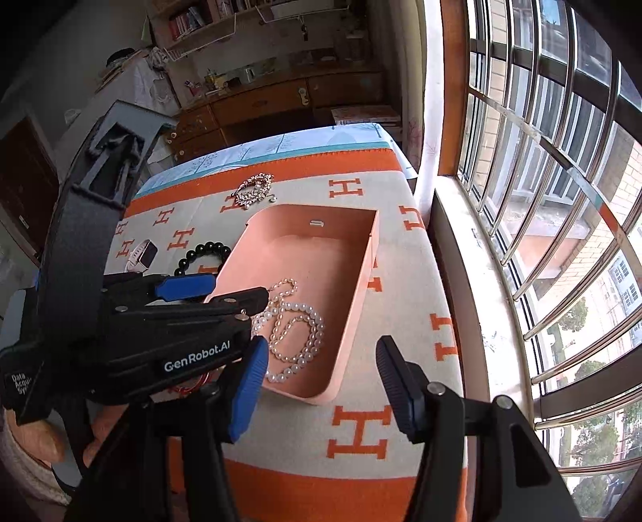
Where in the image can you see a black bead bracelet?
(205, 249)

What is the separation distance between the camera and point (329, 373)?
0.628 ft

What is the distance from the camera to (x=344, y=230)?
0.835 feet

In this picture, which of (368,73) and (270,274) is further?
(368,73)

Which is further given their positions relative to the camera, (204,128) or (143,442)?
(204,128)

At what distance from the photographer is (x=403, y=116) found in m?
0.638

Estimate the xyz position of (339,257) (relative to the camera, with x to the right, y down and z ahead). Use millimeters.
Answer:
(18, -20, 255)

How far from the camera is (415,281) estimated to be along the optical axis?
9.03 inches

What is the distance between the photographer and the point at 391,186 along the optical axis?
0.319 meters

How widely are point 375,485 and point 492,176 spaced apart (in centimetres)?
81.3

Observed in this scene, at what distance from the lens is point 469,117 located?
2.049 ft

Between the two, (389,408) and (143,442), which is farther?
(389,408)

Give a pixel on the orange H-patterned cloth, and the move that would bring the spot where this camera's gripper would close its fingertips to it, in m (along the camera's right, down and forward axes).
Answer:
(361, 438), offset (0.030, 0.089, 0.030)

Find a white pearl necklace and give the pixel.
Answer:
[297, 333]

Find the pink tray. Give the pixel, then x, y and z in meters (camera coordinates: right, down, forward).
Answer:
(313, 257), at (-0.009, -0.020, 0.263)

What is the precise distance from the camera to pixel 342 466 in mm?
147

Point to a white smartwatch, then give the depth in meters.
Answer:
[143, 253], 0.307 meters

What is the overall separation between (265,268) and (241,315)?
0.149m

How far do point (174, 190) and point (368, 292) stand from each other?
0.482 metres

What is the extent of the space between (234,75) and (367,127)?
4.438 feet

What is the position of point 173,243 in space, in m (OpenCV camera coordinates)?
(-0.238, -0.054, 0.340)

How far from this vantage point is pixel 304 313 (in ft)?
0.749

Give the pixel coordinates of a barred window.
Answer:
(542, 201)
